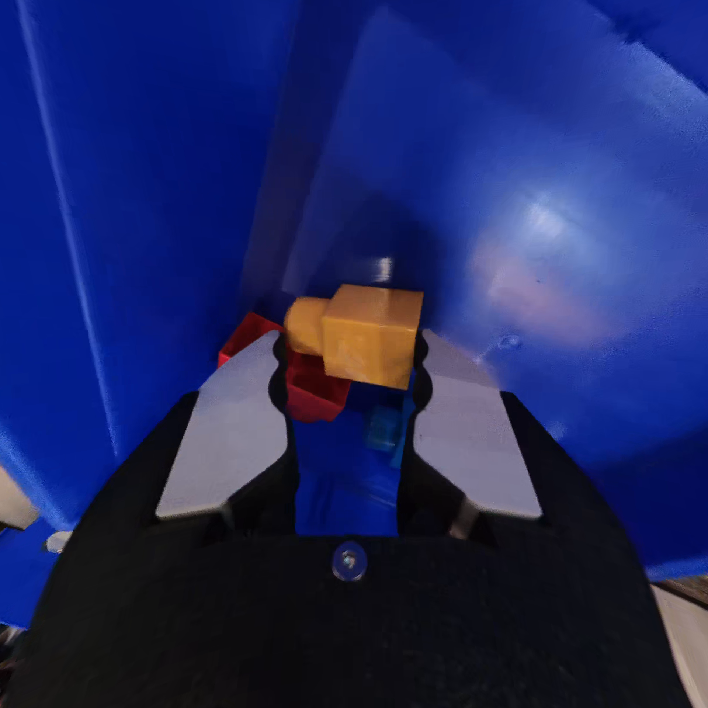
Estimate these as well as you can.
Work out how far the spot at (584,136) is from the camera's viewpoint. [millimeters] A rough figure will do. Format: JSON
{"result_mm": 94}

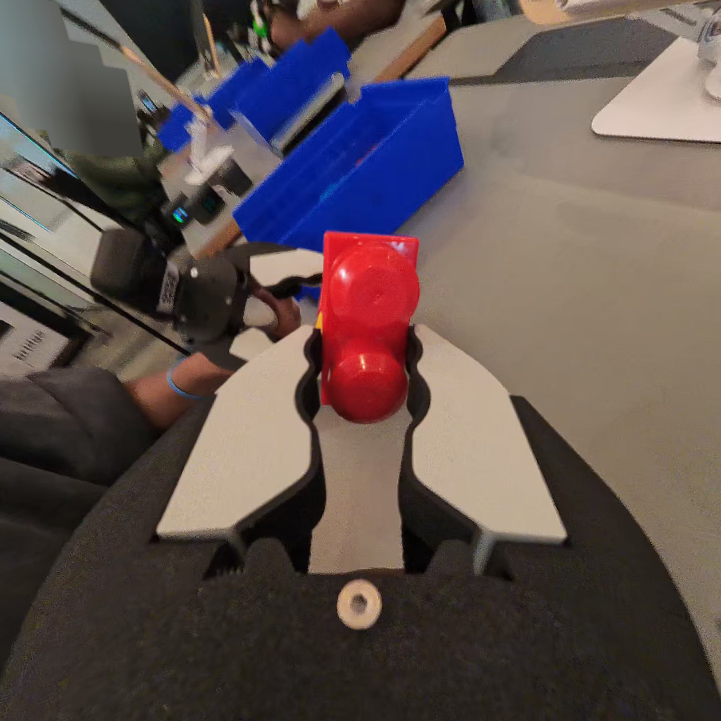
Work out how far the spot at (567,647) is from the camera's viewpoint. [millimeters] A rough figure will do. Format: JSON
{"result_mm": 46}

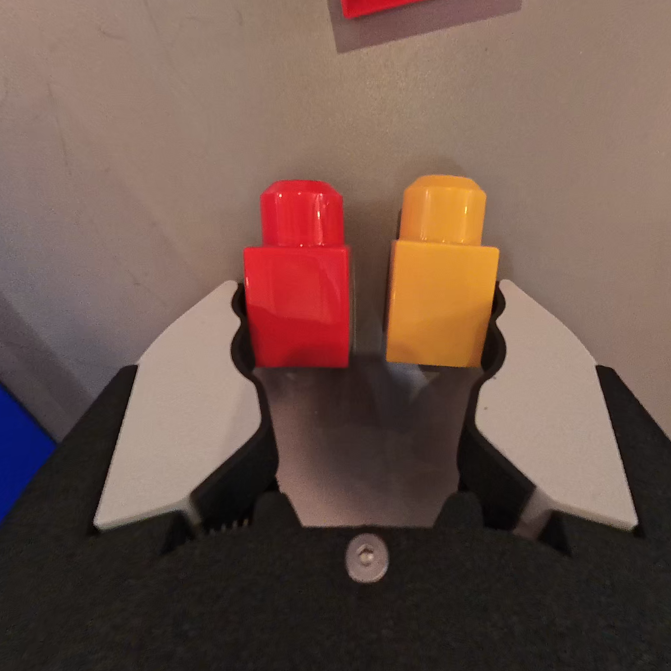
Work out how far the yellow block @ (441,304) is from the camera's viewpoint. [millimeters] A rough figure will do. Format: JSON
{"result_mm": 109}

